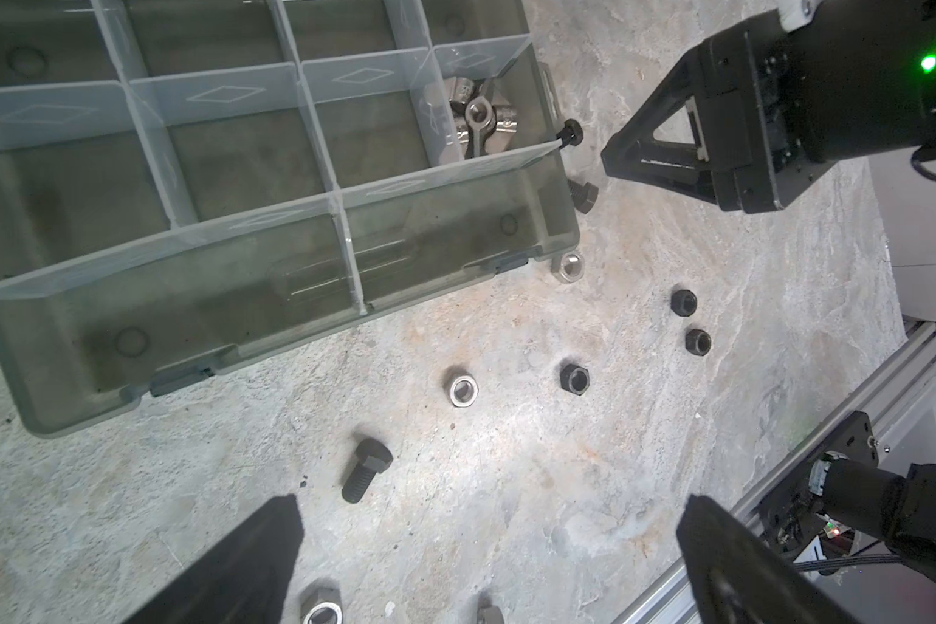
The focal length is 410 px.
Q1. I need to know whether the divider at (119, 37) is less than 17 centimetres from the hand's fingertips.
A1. Nope.

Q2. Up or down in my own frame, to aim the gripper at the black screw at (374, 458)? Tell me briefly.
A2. Go down.

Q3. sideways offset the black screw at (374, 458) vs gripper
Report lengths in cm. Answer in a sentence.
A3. In the left-right direction, the black screw at (374, 458) is displaced from the claw by 7.0 centimetres left.

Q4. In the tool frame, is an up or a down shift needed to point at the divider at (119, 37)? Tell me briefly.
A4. Shift up.

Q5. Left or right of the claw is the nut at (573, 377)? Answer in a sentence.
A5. Aligning the TCP with the nut at (573, 377) requires a shift to the right.

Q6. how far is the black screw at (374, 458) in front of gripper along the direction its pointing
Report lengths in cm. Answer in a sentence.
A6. For the fingertips to be even with the black screw at (374, 458), the arm must advance 12.0 centimetres.

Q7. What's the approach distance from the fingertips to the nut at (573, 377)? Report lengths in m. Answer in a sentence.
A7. Counting only the direction the gripper points, the nut at (573, 377) is ahead of the jaw tips by 0.202 metres.

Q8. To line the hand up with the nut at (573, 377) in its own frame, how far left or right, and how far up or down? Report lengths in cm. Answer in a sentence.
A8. It's 6.9 centimetres right and 12.6 centimetres down in the gripper's frame.

